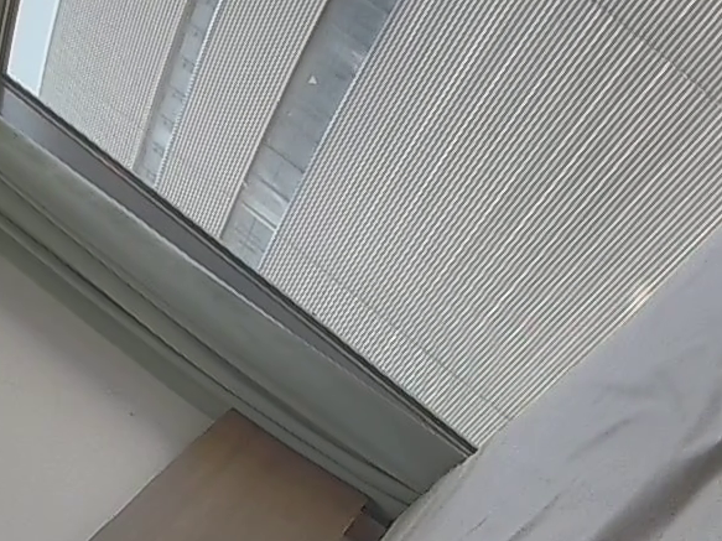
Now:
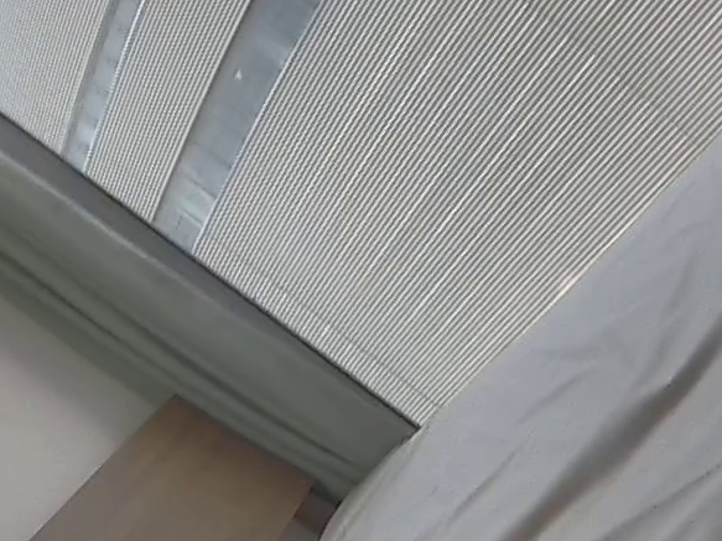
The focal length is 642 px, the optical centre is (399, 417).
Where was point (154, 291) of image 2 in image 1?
[214, 303]
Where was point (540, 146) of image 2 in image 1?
[607, 165]
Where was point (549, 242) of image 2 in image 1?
[614, 264]
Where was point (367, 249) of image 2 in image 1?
[428, 266]
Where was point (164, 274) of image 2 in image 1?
[224, 286]
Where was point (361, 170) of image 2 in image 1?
[423, 186]
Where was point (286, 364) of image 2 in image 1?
[344, 380]
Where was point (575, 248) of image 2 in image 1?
[641, 271]
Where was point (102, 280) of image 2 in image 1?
[163, 290]
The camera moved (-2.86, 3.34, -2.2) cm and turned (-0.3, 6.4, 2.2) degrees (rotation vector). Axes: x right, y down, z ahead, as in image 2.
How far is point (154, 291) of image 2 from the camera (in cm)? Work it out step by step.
Same point in image 1: (214, 303)
Lens distortion: too large to triangulate
Estimated depth ~ 128.4 cm
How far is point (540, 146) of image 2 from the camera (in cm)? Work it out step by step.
Same point in image 1: (607, 165)
Lens distortion: too large to triangulate
Estimated depth ~ 106.7 cm
